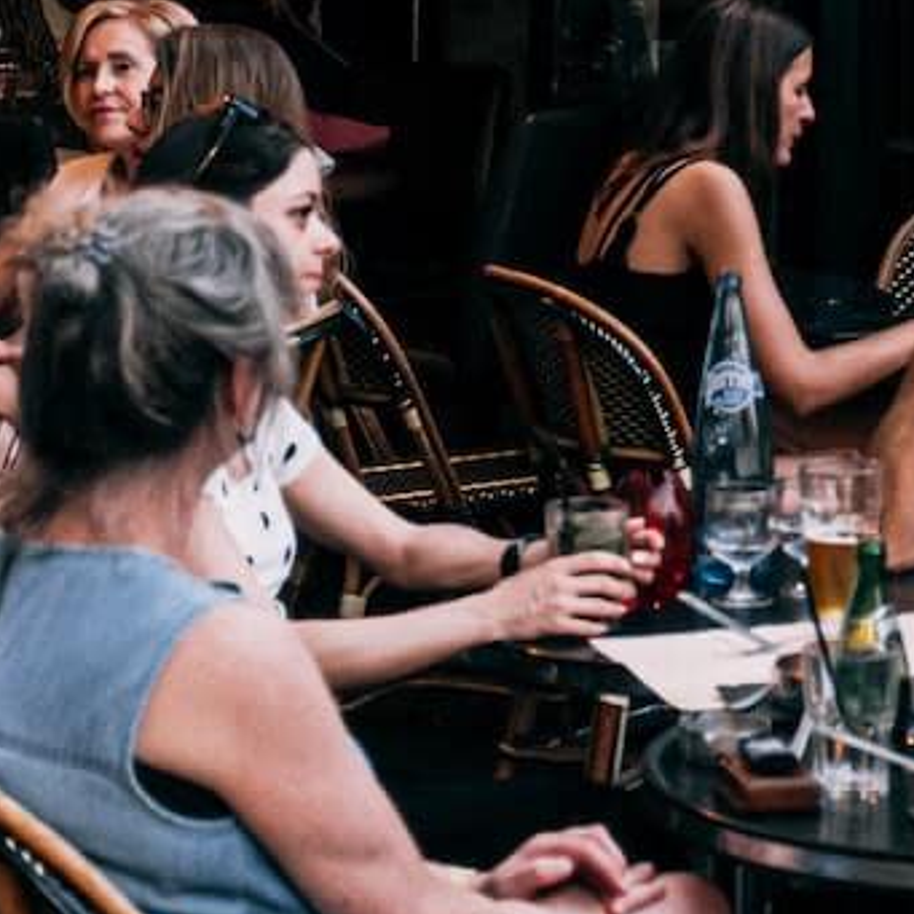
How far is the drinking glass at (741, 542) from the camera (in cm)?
434.0
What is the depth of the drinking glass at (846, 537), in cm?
396.4
